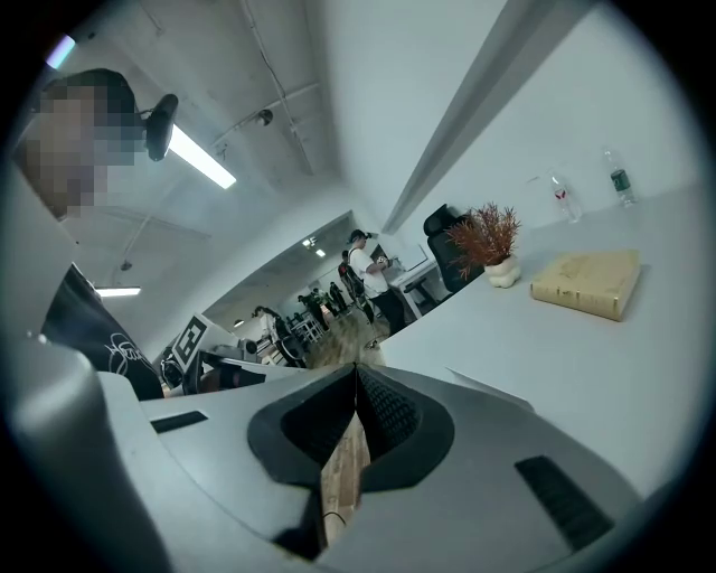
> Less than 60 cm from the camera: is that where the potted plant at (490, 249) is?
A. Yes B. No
A
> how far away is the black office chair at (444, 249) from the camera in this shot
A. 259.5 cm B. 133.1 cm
B
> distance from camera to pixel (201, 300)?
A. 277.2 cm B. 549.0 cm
A
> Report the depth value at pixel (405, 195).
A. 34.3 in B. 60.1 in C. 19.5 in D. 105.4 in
B
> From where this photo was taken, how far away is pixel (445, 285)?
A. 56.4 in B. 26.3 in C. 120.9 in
A
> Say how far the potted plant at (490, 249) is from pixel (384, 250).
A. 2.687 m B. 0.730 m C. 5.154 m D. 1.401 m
A
